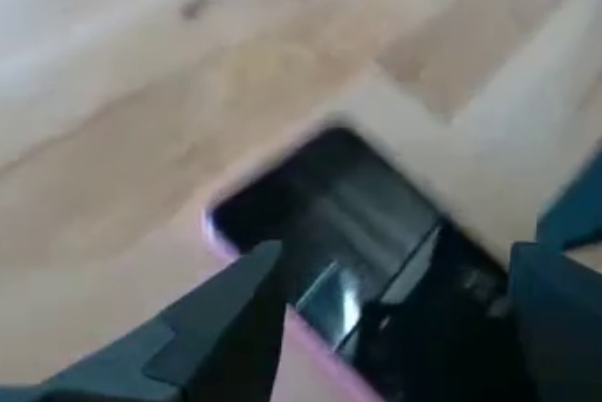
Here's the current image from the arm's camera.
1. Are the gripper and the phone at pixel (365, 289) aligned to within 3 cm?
No.
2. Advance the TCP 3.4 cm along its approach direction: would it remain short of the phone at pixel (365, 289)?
Yes.
